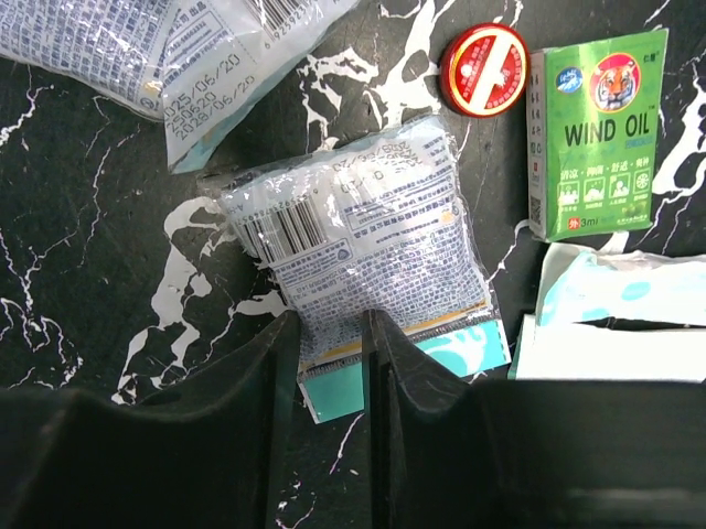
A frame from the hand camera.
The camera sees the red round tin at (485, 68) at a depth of 12.5 cm.
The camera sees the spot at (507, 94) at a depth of 12.8 cm.
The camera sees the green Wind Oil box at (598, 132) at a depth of 12.2 cm.
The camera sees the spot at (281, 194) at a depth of 11.8 cm.
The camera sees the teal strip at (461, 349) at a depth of 15.2 cm.
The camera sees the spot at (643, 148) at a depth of 12.5 cm.
